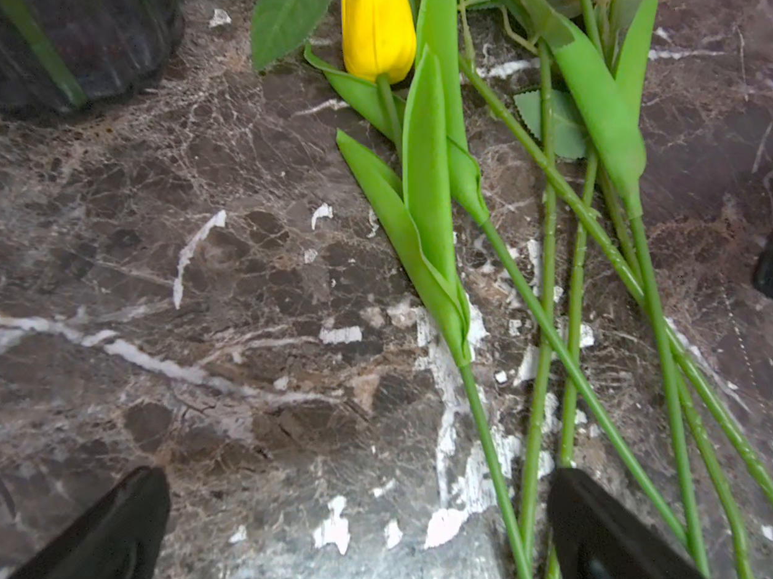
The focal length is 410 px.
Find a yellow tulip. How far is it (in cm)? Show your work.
Position in the image: (376, 8)
Opposite edges: (342, 27), (413, 25)
Size in the image = sqrt((413 - 342)^2 + (27 - 25)^2) = 71 px
Physical size ≈ 3.1 cm
Depth = focal length * physical size / size in the image = 410 * 3.1 / 71 = 17.9 cm
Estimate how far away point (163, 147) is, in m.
0.178
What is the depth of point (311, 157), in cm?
19.2
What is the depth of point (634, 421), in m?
0.197
